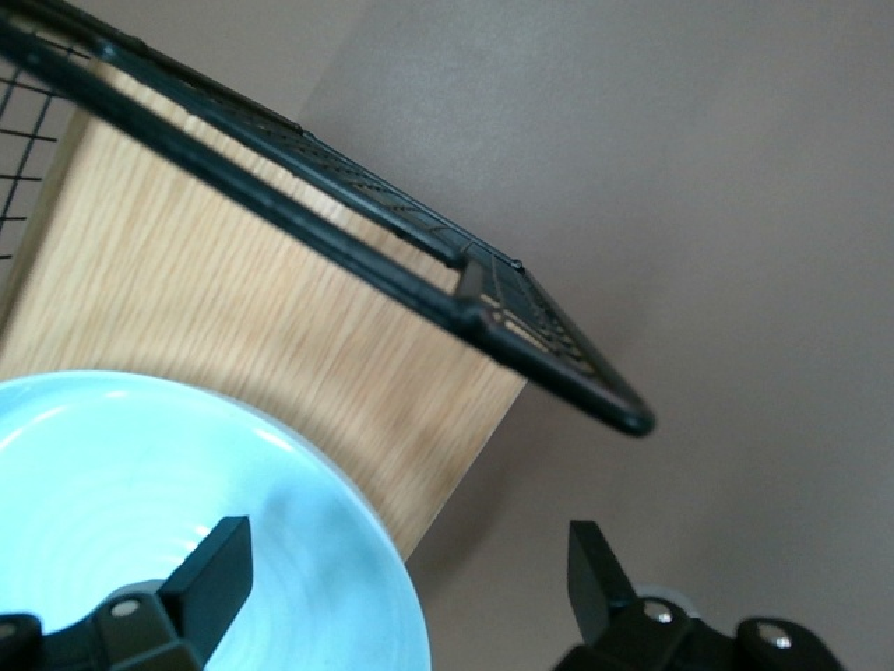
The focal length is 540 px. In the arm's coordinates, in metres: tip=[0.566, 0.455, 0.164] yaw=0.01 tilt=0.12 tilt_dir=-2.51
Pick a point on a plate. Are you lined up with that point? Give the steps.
Plate: at (122, 467)
Where the gripper would land: (418, 521)
Offset right in the image: about -0.092 m
Offset up in the image: about 0.020 m
Image right, in the arm's axes = (cos(yaw), sin(yaw)) = (cos(0.01), sin(0.01)) = (1.000, 0.010)
Image up, in the arm's axes = (-sin(yaw), cos(yaw)) = (-0.010, 1.000)
Move = offset right * image right + offset up * image up = -0.092 * (1.000, 0.010) + 0.020 * (-0.010, 1.000) = (-0.092, 0.019) m
New position = tip + move = (0.566, 0.455) + (-0.092, 0.019) = (0.474, 0.474) m
Distance to move = sqrt((-0.092)^2 + 0.019^2) = 0.094 m
Lined up (within 0.02 m)? 0.094 >= 0.02, so no
